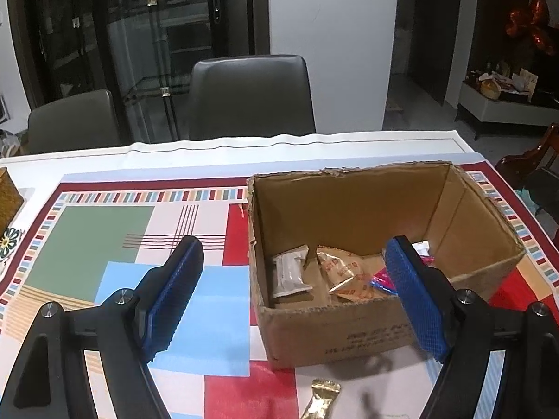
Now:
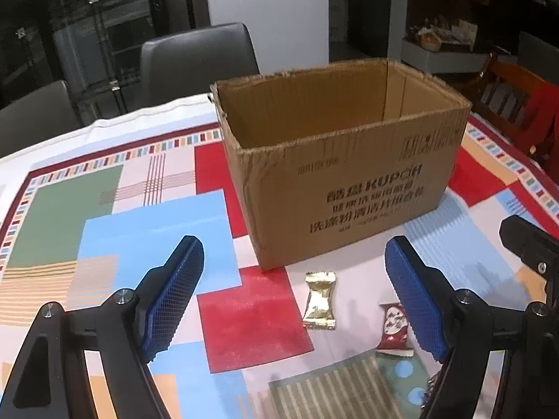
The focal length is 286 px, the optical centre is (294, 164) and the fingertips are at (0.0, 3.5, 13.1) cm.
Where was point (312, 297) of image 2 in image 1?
[313, 403]
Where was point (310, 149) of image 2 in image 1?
[336, 314]
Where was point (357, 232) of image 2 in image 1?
[373, 351]
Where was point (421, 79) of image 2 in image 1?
[482, 198]
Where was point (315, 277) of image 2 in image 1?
[321, 385]
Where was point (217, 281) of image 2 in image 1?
[227, 367]
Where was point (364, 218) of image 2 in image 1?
[383, 343]
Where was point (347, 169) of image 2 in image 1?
[376, 321]
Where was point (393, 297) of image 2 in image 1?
[389, 414]
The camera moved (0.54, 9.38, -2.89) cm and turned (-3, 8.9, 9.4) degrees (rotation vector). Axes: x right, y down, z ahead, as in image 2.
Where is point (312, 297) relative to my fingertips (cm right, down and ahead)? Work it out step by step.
Match in image 1: (313, 403)
Lens distortion: too large to triangulate
Estimated depth ≈ 25.5 cm
Right of the camera ≈ 1.8 cm
Down from the camera ≈ 12.9 cm
From the fingertips = (right, down, depth) - fingertips = (1.8, 12.9, 25.5) - (0.0, 3.5, 13.1) = (1.8, 9.4, 12.4) cm
Is that point where the fingertips would close? no
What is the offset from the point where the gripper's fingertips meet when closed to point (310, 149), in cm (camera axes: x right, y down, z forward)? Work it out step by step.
Match in image 1: (336, 314)
Lens distortion: too large to triangulate
Estimated depth ≈ 20.0 cm
Right of the camera = (x - centre x) · depth / focal length = (310 - 294) · 20.0 / 286 = 1.1 cm
Down from the camera = (y - centre y) · depth / focal length = (149 - 164) · 20.0 / 286 = -1.0 cm
From the fingertips = (right, down, depth) - fingertips = (1.1, -1.0, 20.0) - (0.0, 3.5, 13.1) = (1.1, -4.5, 6.9) cm
Is that point where the fingertips would close? no
